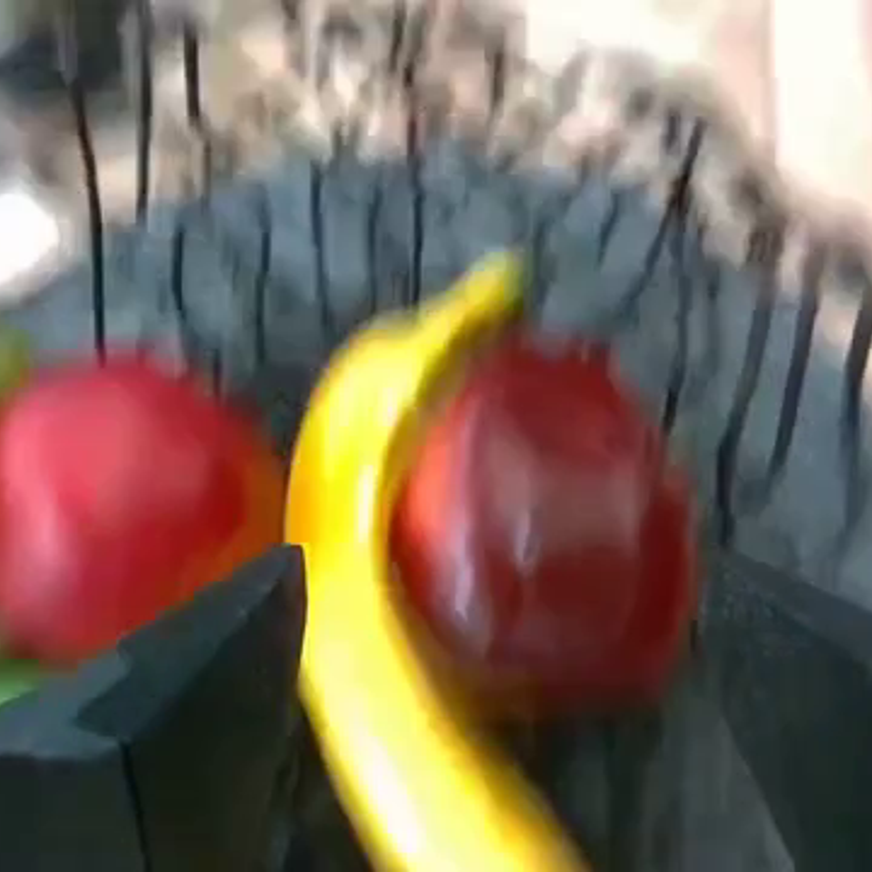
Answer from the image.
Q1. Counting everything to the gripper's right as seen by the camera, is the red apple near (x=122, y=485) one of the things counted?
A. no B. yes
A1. A

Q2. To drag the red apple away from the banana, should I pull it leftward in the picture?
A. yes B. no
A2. A

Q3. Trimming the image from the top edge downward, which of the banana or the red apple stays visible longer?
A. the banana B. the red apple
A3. A

